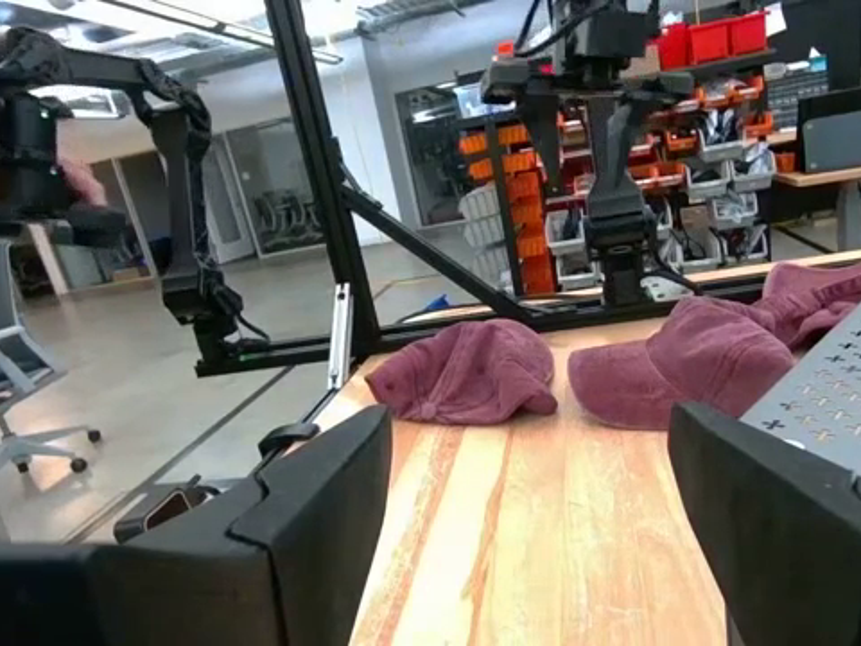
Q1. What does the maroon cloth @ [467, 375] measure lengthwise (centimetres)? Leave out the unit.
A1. 19.2

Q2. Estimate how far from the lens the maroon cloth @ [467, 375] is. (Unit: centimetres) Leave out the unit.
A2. 60.0

